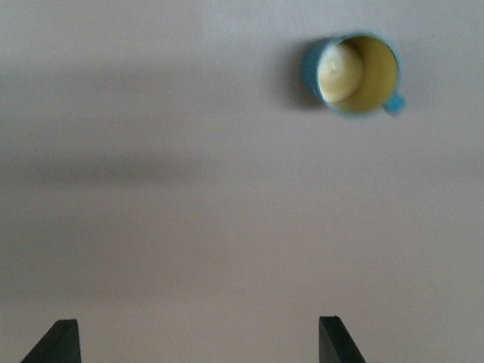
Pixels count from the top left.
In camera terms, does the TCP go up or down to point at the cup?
Up
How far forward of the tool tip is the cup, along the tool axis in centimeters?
33.0 cm
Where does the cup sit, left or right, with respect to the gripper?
Right
